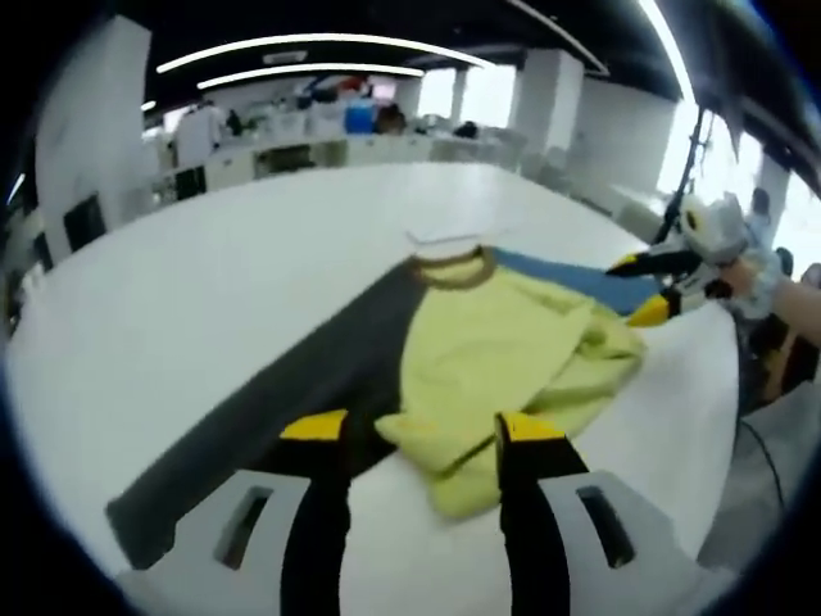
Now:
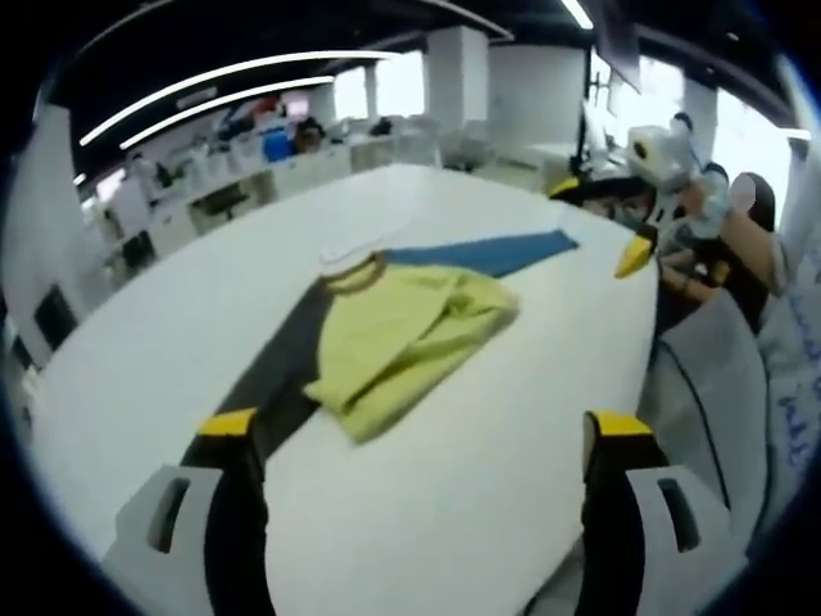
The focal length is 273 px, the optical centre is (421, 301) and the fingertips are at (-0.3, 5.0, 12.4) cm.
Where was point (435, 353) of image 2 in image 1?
[566, 401]
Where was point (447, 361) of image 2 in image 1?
[578, 413]
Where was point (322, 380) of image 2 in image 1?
[409, 413]
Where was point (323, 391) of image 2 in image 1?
[411, 434]
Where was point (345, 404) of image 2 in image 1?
[456, 461]
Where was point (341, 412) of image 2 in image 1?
[442, 471]
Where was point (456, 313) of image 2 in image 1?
[586, 352]
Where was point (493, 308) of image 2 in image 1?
[630, 355]
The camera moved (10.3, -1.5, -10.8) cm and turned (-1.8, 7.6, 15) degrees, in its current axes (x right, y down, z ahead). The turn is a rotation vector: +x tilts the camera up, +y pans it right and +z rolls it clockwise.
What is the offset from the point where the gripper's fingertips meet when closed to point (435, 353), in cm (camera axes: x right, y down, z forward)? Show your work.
Match in image 1: (566, 401)
Lens distortion: too large to triangulate
Depth ≈ 33.1 cm
Right of the camera = (x - centre x) × depth / focal length = (435 - 421) × 33.1 / 273 = 1.7 cm
Down from the camera = (y - centre y) × depth / focal length = (353 - 301) × 33.1 / 273 = 6.3 cm
From the fingertips = (right, down, depth) - fingertips = (1.7, 6.3, 33.1) - (-0.3, 5.0, 12.4) = (2.0, 1.3, 20.7) cm
Is that point where the fingertips would close? no
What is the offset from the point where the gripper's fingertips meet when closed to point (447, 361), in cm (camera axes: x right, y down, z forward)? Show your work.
Match in image 1: (578, 413)
Lens distortion: too large to triangulate
Depth ≈ 32.8 cm
Right of the camera = (x - centre x) × depth / focal length = (447 - 421) × 32.8 / 273 = 3.1 cm
Down from the camera = (y - centre y) × depth / focal length = (361 - 301) × 32.8 / 273 = 7.2 cm
From the fingertips = (right, down, depth) - fingertips = (3.1, 7.2, 32.8) - (-0.3, 5.0, 12.4) = (3.4, 2.2, 20.4) cm
Is that point where the fingertips would close? no
